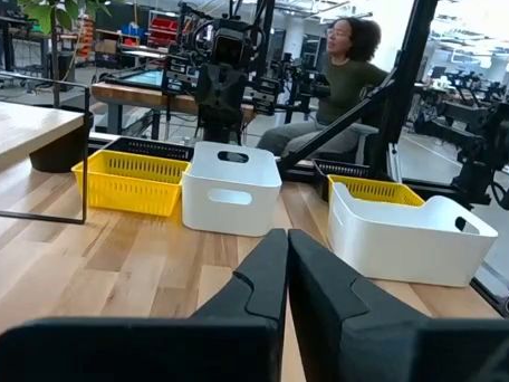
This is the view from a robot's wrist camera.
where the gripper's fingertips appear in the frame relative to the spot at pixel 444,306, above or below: above
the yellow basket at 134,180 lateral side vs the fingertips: left
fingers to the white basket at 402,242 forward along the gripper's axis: 29.8 cm
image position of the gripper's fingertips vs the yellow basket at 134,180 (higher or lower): lower
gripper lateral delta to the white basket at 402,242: 16.5 cm to the right
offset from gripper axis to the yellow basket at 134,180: 18.8 cm to the left, 11.4 cm down
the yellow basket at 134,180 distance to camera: 51.2 cm
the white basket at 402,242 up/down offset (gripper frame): 16.4 cm down
